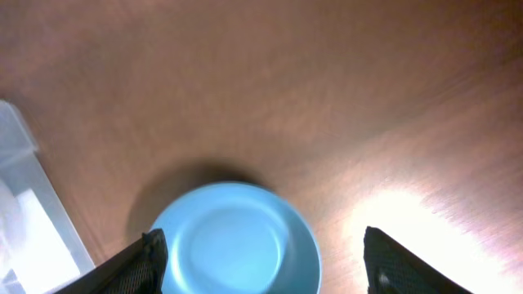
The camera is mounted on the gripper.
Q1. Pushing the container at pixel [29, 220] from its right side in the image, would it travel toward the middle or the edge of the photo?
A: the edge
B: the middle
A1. A

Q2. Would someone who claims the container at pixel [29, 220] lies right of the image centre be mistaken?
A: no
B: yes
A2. B

